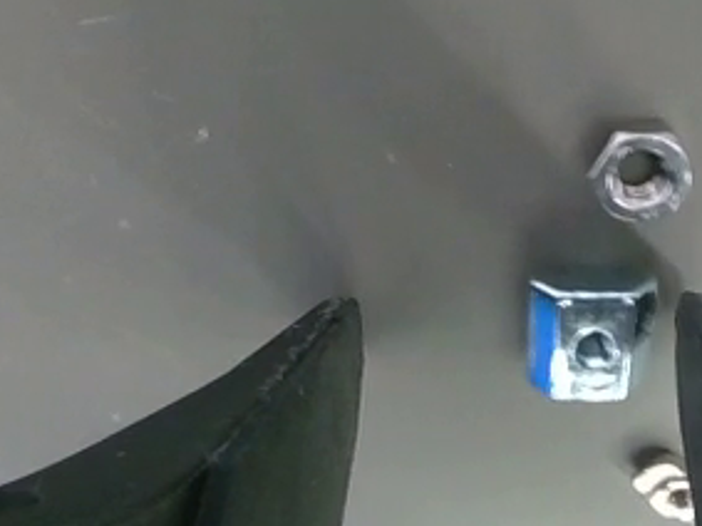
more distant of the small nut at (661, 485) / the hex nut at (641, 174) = small nut
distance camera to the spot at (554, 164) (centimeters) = 13.7
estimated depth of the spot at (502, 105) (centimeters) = 13.4
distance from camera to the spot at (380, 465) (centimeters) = 16.8
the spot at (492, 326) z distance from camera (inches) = 6.0
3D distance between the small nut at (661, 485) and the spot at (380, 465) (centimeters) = 4.8
